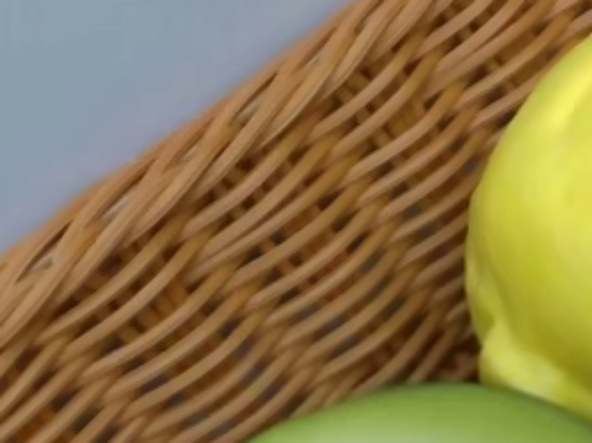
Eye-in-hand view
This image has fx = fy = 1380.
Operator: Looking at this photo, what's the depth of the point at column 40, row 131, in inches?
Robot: 9.9
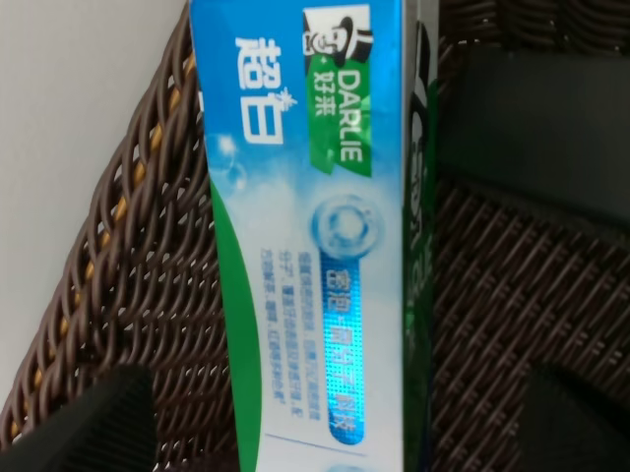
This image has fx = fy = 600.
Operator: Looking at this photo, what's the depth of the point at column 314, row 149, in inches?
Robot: 4.6
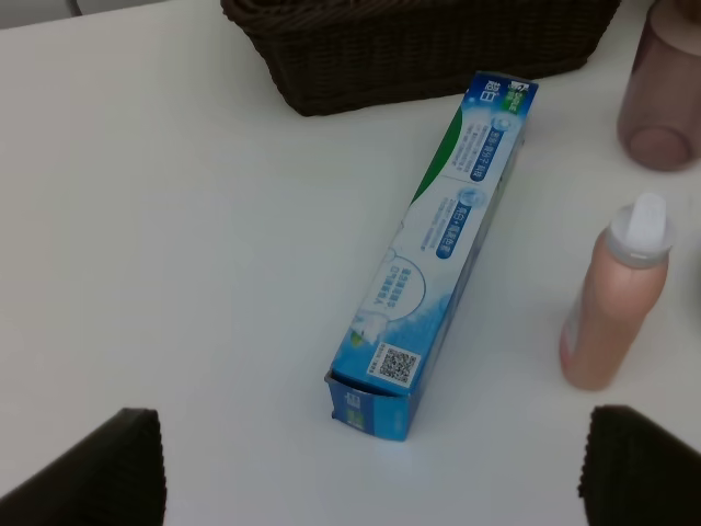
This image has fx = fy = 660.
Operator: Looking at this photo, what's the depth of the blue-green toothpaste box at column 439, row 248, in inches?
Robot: 13.9
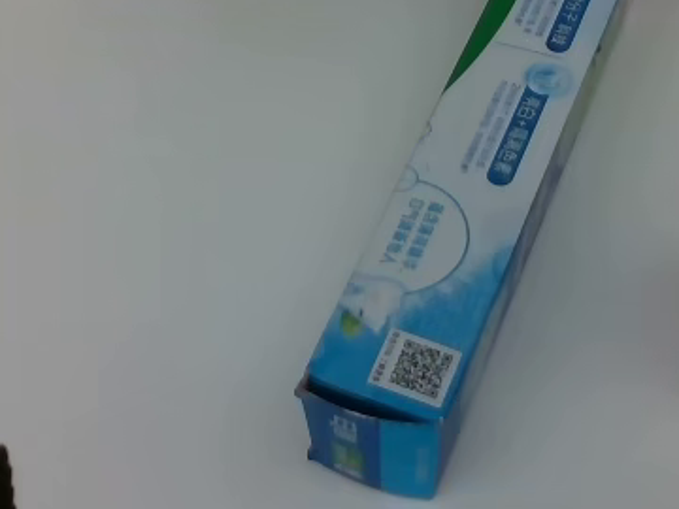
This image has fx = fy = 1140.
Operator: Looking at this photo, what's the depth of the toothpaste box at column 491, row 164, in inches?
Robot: 13.9
